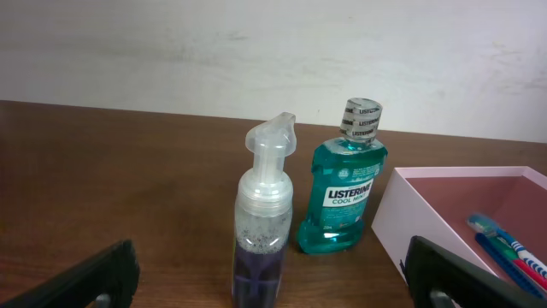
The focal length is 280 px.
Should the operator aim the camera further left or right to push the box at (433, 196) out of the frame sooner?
left
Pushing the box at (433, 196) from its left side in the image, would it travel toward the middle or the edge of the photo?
the edge
